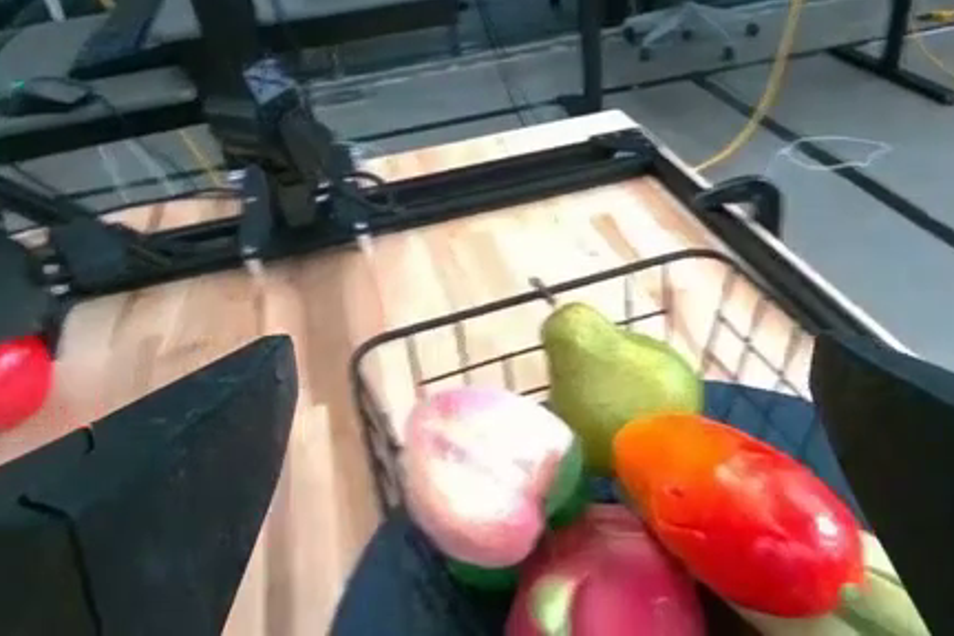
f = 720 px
The answer for where the red pepper located at (738, 491) is vertically in the image relative to the pear located at (617, 372) is down.
As viewed by the camera, the pear located at (617, 372) sits, relative to the gripper fingers, on the right.
Direction to move the gripper sideways, away from the red pepper located at (738, 491): left.
